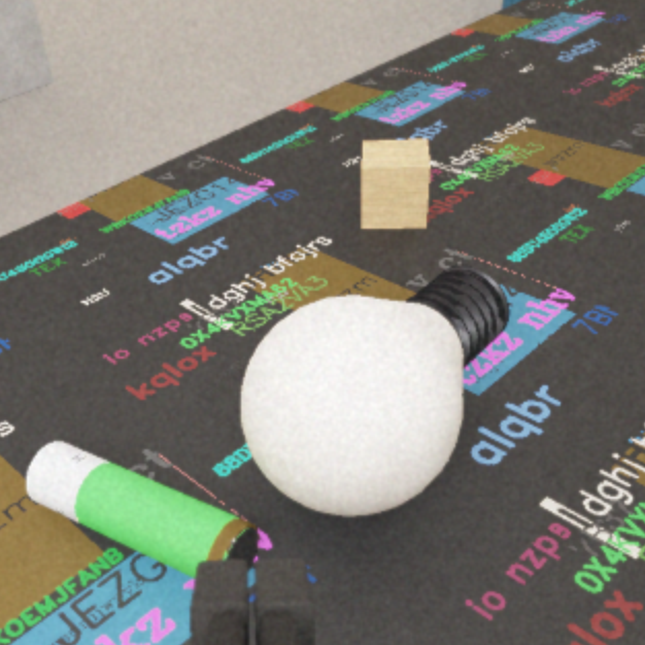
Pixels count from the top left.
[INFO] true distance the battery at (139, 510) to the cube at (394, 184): 18.6 cm
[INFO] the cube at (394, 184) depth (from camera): 32.9 cm
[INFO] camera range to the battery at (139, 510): 19.2 cm
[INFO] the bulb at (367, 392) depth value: 17.8 cm
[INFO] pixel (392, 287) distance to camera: 30.3 cm
